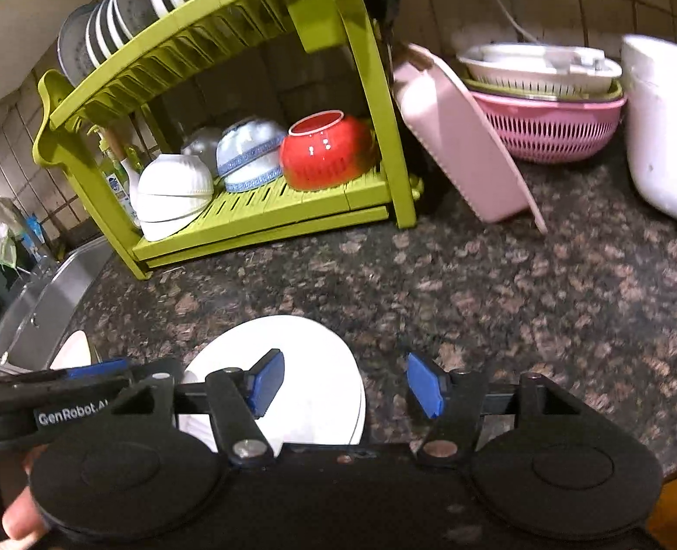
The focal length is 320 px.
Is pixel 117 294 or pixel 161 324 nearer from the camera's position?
pixel 161 324

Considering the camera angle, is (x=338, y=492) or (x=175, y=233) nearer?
(x=338, y=492)

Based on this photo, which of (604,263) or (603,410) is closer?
(603,410)

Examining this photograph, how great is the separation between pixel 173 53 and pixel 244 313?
1.041ft

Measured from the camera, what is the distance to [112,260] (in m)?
0.57

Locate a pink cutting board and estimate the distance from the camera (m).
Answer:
(461, 138), 0.246 m

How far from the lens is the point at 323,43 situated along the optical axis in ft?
0.80

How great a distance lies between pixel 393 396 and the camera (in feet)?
0.73

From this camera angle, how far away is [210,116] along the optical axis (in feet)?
1.82

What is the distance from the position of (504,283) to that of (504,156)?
11.0 centimetres

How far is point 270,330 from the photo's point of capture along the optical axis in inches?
7.68

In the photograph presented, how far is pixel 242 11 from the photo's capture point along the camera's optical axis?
0.793ft

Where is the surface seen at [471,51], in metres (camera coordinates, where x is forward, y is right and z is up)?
(0.359, 0.190, 0.326)

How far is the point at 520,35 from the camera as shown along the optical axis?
385 millimetres

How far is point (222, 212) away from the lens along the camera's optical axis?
1.340 ft

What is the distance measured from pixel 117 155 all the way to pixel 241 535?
23.23 inches

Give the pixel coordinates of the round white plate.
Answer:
(295, 351)

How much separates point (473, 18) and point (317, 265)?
19.33 inches

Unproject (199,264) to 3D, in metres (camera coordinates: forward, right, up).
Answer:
(0.433, -0.197, 0.015)
